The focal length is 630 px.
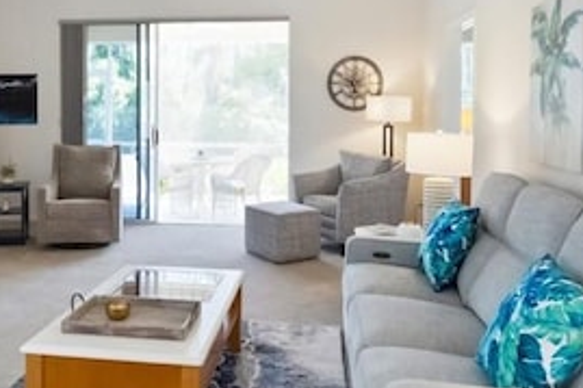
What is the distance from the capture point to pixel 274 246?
16.8ft

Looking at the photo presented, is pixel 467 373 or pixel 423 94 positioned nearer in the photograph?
pixel 467 373

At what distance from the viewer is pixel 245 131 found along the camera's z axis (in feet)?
28.5

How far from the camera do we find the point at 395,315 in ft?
8.56

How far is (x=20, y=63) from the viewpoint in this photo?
6.45m

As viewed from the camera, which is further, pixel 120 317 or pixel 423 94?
pixel 423 94

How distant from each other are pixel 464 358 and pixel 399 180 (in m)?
3.29

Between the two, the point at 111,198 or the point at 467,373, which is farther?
the point at 111,198

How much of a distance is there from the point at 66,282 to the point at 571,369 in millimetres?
3547

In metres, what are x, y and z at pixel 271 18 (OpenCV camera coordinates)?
(-0.22, -1.85, 6.40)

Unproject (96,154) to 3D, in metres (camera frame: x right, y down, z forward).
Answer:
(-1.86, -0.38, 5.79)

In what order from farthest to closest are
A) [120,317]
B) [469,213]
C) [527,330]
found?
[469,213] → [120,317] → [527,330]

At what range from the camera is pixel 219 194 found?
7.57m

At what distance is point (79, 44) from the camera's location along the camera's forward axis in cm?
665

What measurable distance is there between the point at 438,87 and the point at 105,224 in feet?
10.5

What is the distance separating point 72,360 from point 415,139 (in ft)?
7.81

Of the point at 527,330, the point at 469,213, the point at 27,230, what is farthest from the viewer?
the point at 27,230

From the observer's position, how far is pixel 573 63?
8.57 feet

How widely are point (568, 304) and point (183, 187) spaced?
682cm

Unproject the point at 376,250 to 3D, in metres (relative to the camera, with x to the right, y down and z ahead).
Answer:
(0.45, 0.29, 3.59)

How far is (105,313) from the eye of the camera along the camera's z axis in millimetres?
2482

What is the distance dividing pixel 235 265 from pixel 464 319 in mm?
2672

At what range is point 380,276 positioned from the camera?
10.4 feet
